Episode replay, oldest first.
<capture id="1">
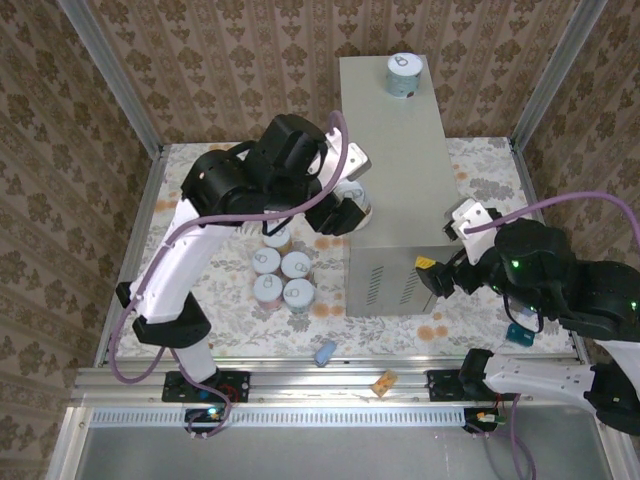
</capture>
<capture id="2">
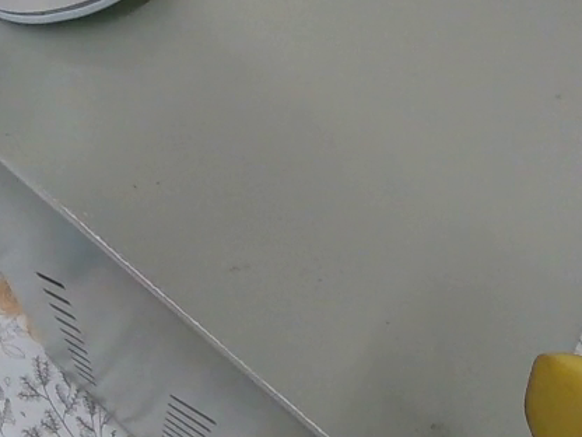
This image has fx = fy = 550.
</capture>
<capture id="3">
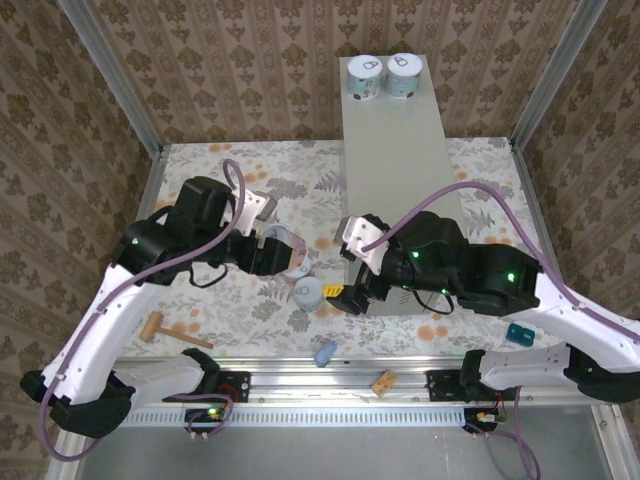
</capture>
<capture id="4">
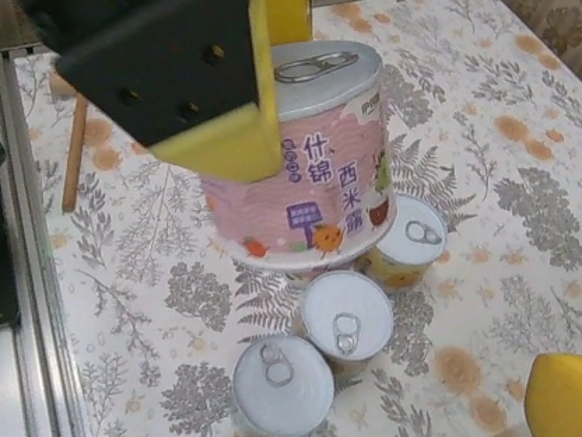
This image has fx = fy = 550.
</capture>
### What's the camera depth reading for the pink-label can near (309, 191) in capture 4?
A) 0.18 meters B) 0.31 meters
A

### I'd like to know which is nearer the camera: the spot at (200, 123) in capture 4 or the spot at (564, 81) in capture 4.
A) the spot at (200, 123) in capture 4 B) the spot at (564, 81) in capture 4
A

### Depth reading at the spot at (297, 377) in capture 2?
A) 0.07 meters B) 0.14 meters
B

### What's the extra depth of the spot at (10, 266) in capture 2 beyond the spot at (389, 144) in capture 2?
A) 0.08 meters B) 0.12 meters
A

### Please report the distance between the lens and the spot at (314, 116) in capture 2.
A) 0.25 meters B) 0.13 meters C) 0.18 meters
C

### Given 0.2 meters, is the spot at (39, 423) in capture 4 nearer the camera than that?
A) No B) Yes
A

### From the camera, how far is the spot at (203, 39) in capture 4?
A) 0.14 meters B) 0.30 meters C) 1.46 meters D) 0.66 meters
A

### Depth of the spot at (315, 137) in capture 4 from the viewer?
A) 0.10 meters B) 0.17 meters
B

